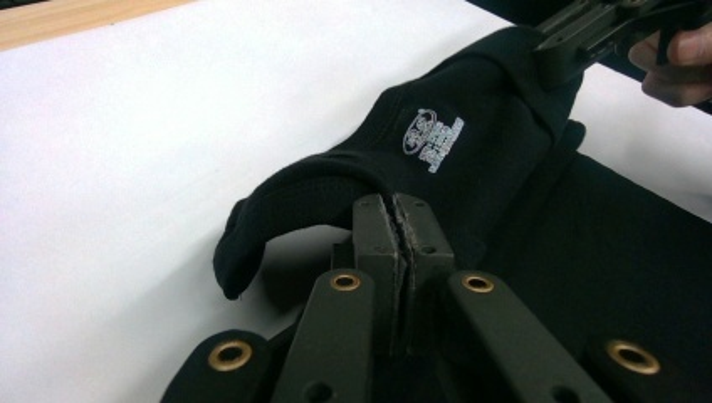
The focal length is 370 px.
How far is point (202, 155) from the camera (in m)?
0.234
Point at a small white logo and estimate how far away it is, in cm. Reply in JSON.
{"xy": [430, 138], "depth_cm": 17.6}
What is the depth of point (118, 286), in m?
0.173
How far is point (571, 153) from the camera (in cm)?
30.8
